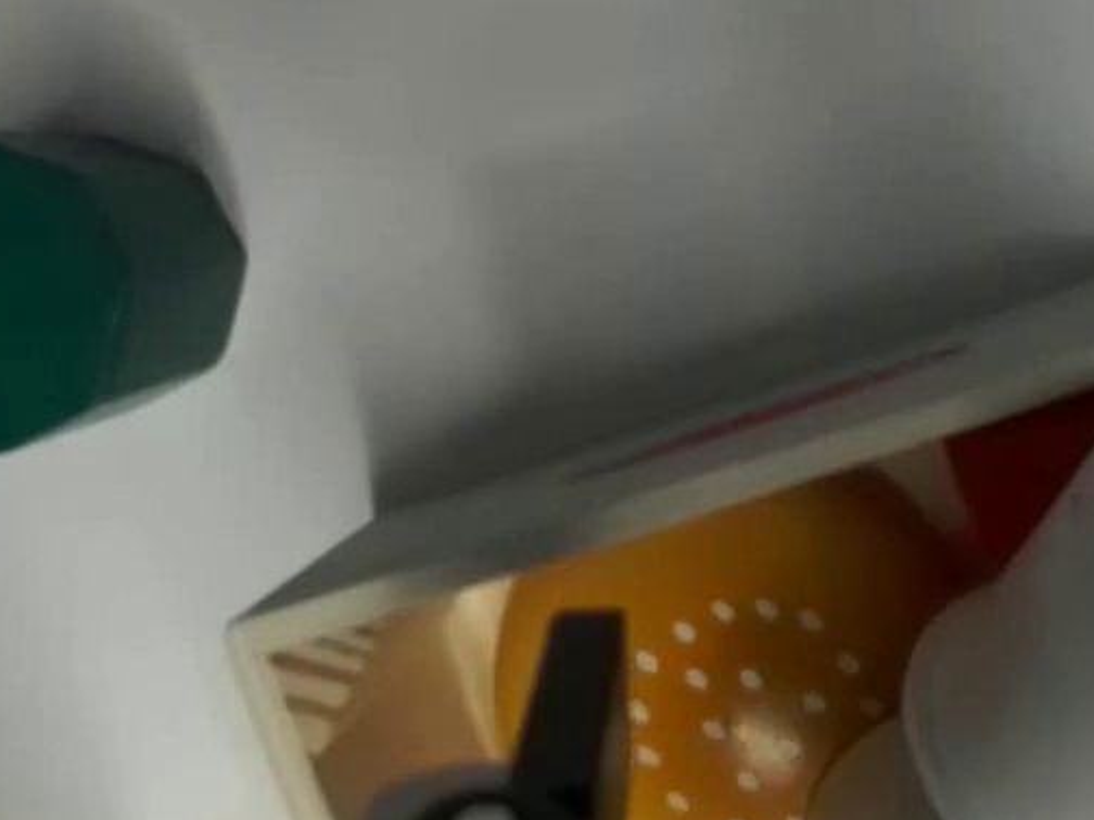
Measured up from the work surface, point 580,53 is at 0.0 centimetres.
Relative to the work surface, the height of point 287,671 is 6.1 centimetres.
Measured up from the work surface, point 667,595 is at 2.5 centimetres.
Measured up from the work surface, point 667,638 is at 2.6 centimetres.
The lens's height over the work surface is 23.0 centimetres.
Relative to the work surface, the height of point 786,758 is 2.6 centimetres.
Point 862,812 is 3.7 centimetres above the work surface.
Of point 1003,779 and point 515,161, point 515,161 is lower.
